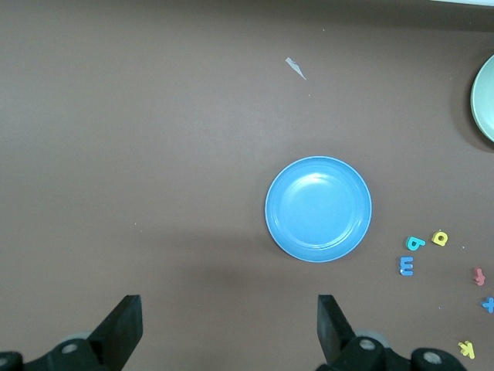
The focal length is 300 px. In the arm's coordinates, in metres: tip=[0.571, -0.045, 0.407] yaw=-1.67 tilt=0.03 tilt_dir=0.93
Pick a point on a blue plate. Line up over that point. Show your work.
Blue plate: at (318, 200)
Where the gripper would land: (249, 205)
Offset right in the image ~ 0.130 m
Offset up in the image ~ 0.008 m
Image right, in the arm's axes = (cos(yaw), sin(yaw)) = (cos(-1.67), sin(-1.67)) = (-0.099, -0.995)
Image up, in the arm's axes = (-sin(yaw), cos(yaw)) = (0.995, -0.099)
Move = offset right * image right + offset up * image up = 0.130 * (-0.099, -0.995) + 0.008 * (0.995, -0.099) = (-0.005, -0.130) m
New position = tip + move = (0.571, -0.045) + (-0.005, -0.130) = (0.566, -0.175) m
Distance to move = sqrt((-0.005)**2 + (-0.130)**2) = 0.130 m
Already lined up (within 0.02 m)? 0.130 >= 0.02, so no
